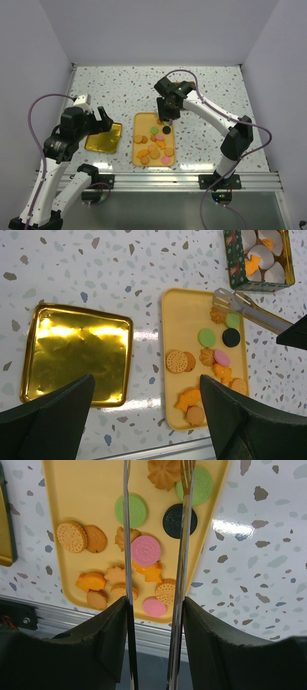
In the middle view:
Prompt: Please report the distance between the lens and the yellow tray at pixel (182, 321). [cm] Leave out the unit.
Response: 42

Prompt: Please report the distance between the lens and pixel (113, 440). [cm] Leave out the unit.
Response: 35

Prompt: Please report the distance between the lens and pixel (238, 359). [cm] Leave out the unit.
Response: 46

Prompt: Please report the distance between the lens and pixel (45, 350). [cm] Leave out the unit.
Response: 32

Prompt: Please report the distance between the lens and the shiny gold tray at pixel (77, 354). [cm] Leave out the unit.
Response: 34

